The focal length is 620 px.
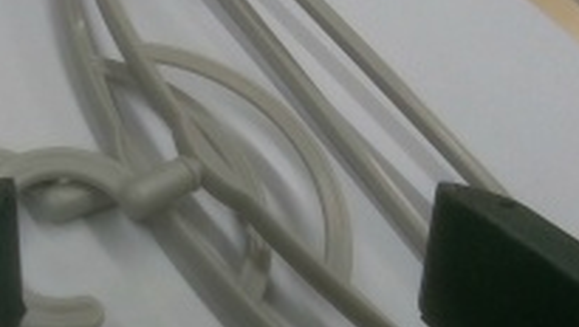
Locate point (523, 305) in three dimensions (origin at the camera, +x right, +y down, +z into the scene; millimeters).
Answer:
(30, 19, 86)

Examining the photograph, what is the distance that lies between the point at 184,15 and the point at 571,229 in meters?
0.200

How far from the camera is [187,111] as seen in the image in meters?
0.249

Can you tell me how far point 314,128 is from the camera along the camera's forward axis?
0.276 m

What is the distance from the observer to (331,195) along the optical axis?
248 mm

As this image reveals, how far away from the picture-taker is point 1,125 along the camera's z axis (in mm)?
213

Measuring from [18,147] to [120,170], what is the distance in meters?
0.044

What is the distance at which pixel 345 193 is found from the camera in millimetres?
261

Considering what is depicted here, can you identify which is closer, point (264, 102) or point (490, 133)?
point (264, 102)

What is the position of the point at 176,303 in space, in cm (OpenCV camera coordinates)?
(-3.7, 4.6, 19.8)

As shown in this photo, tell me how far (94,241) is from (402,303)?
4.50 inches

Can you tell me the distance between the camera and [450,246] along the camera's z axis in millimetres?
101

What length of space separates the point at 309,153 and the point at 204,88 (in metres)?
0.054

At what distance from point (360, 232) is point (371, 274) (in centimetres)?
1.9

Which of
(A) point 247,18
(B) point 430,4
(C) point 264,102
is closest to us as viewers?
(C) point 264,102

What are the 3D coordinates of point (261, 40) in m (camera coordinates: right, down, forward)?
(-0.014, -0.058, 0.297)

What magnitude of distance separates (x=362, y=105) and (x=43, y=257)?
0.555 ft

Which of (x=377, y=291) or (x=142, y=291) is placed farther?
(x=377, y=291)

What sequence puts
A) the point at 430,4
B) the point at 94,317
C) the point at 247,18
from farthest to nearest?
1. the point at 430,4
2. the point at 247,18
3. the point at 94,317

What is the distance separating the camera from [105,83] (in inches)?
9.47

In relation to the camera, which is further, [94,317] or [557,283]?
[94,317]

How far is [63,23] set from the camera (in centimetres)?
25.9

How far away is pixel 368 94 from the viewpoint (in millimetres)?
308
